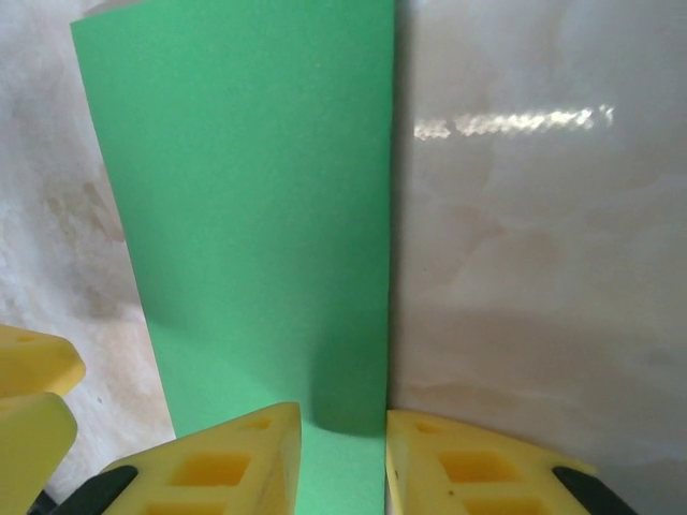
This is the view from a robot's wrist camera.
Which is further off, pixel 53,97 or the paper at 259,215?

Ranking pixel 53,97 and the paper at 259,215 by depth, the farther comes out as pixel 53,97.

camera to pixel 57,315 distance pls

Along the camera's viewing axis, pixel 57,315 is 7.8 inches out.

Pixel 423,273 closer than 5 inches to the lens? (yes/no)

Yes

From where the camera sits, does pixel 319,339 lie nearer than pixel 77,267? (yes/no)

Yes

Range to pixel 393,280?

Relative to the camera, pixel 393,280 sits at a depth of 3.0 inches.

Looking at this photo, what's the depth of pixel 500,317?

Relative to the camera, pixel 500,317 sits at a depth of 2.6 inches.

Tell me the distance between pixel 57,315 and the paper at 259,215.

distance from pixel 57,315 to the paper at 259,215 is roughly 6.5 inches

